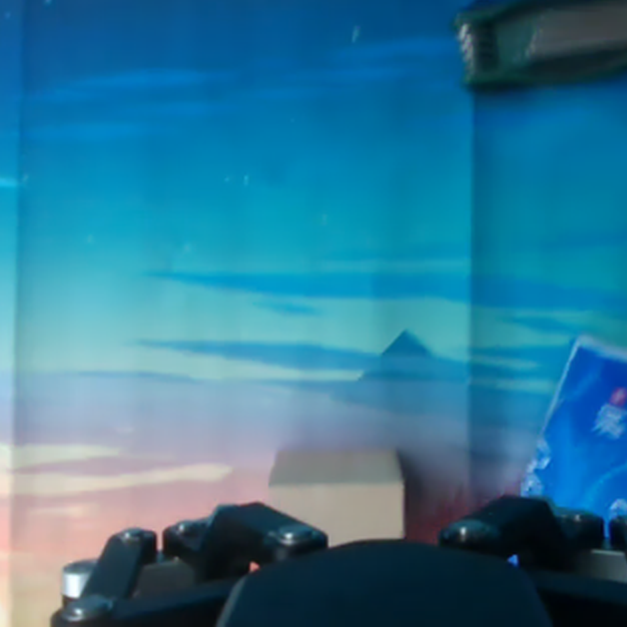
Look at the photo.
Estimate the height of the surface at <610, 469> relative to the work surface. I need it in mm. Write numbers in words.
Forty-two millimetres.

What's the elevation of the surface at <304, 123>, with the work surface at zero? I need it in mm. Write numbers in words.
Zero millimetres.

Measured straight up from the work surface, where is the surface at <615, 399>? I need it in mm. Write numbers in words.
Forty millimetres.

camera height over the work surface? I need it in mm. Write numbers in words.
Four hundred forty-one millimetres.

